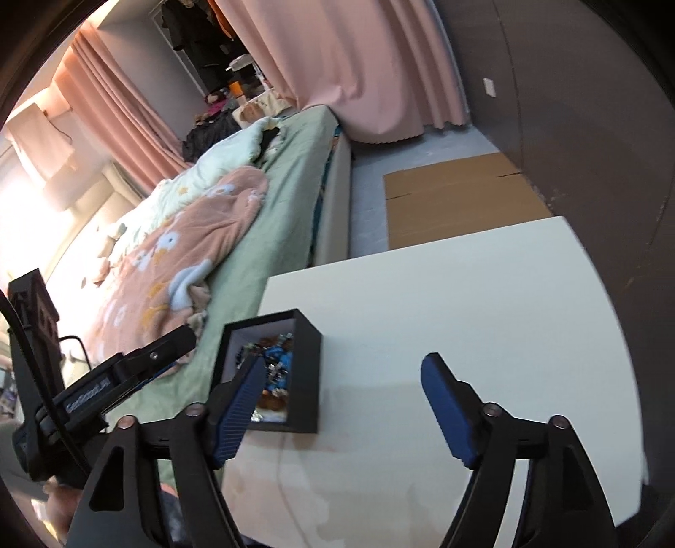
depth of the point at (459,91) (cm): 103.7
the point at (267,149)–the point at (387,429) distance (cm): 90.2
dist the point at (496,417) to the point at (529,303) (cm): 19.7
